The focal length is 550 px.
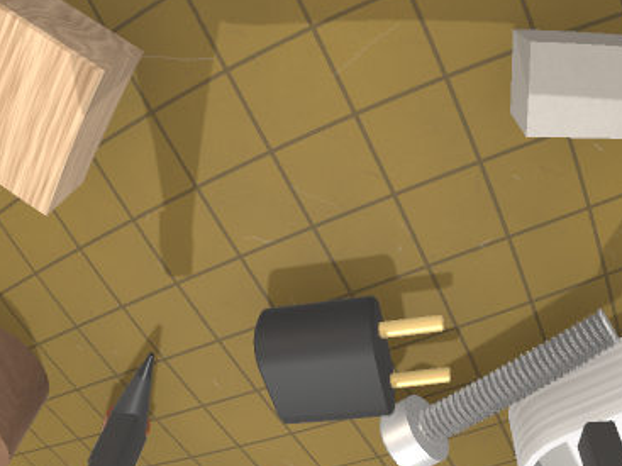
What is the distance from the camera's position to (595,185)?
0.418ft

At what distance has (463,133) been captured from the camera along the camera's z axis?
12.7 centimetres

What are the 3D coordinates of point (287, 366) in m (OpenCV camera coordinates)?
(-0.007, 0.034, 0.141)

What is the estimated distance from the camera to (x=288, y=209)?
14.3 centimetres

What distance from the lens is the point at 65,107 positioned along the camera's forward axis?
114mm

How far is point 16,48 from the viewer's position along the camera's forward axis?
10.8 cm

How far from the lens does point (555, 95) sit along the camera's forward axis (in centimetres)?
10.2

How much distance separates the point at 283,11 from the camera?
0.391ft

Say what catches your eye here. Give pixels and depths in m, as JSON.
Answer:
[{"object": "bolt", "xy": [499, 390], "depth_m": 0.145}, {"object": "charger", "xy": [336, 360], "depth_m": 0.138}, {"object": "block", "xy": [605, 85], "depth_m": 0.099}]

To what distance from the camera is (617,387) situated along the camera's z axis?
0.135 meters
